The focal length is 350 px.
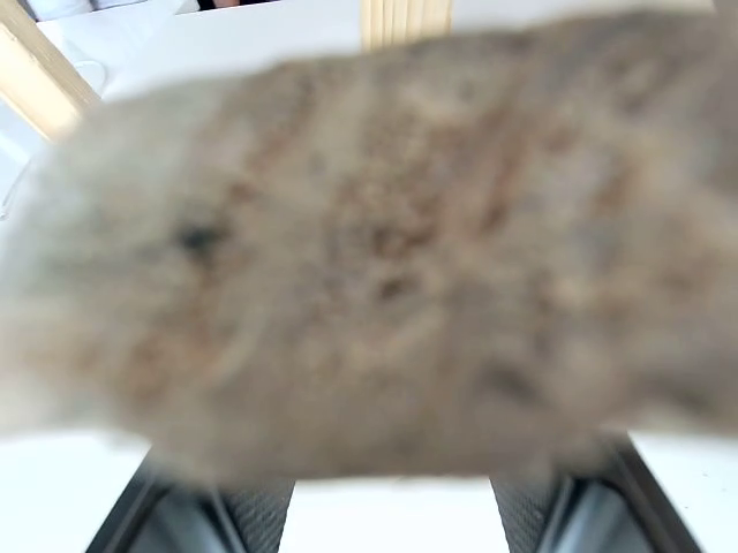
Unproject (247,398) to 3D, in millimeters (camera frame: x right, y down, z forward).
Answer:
(-26, 19, 67)

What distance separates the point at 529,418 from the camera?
0.198ft

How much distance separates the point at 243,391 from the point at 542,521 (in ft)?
0.193

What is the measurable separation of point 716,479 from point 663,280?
0.617ft

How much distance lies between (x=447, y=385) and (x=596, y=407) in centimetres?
2.5

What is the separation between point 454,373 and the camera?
66mm

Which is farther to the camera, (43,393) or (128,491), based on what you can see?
(43,393)

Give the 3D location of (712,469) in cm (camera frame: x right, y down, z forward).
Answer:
(17.4, 9.0, 18.2)

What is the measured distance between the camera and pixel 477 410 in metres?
0.062

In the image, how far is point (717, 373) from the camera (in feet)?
0.201

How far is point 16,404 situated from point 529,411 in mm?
114

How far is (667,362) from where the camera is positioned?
0.206ft

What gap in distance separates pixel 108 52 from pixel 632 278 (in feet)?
2.613

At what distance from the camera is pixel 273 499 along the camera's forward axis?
0.068 meters

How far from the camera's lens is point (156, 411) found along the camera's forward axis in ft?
0.220

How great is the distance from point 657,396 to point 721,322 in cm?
2.2

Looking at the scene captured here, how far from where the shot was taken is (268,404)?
0.216 feet

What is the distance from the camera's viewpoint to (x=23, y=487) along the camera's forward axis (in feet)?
0.797

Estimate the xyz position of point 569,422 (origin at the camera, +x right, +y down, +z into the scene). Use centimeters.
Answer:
(3.2, 2.1, 5.9)
